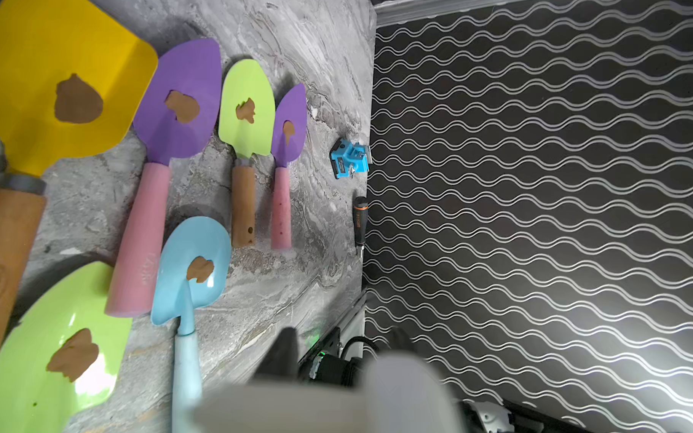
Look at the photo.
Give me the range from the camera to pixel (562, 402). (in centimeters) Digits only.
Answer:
57.9
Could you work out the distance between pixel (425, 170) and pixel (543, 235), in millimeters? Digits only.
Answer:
297
